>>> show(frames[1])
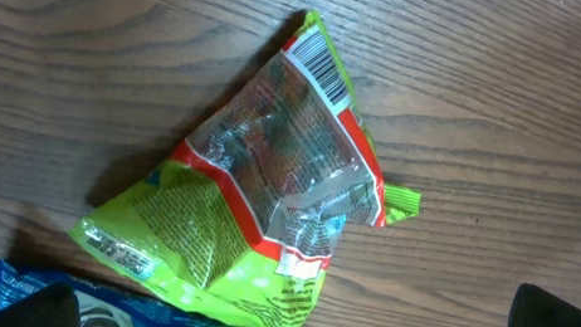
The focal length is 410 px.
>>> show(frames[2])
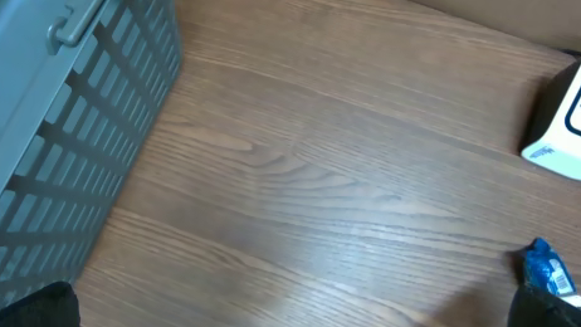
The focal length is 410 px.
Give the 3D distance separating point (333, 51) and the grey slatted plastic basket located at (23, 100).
38.0 centimetres
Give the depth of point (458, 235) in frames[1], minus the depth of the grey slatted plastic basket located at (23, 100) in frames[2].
6.1 centimetres
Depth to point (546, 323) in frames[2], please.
7.7 centimetres
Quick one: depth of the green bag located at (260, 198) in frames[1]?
19.6 centimetres
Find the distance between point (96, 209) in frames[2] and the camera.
38.9 centimetres
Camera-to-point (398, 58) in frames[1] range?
22.6 centimetres
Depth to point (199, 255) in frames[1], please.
20.1 centimetres
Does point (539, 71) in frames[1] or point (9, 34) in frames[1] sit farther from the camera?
point (539, 71) in frames[1]
